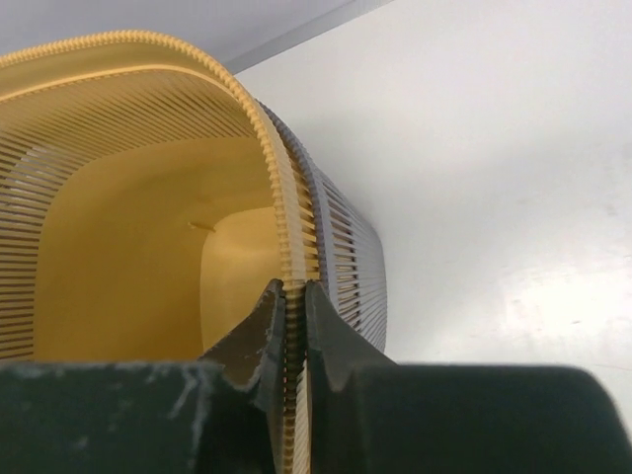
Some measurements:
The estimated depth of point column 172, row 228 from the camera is 33.1cm.
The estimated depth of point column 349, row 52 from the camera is 50.5cm.
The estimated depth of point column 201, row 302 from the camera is 36.0cm.
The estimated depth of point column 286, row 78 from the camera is 52.8cm.
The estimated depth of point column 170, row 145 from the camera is 26.3cm.
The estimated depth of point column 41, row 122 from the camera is 23.3cm.
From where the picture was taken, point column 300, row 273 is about 13.6cm away.
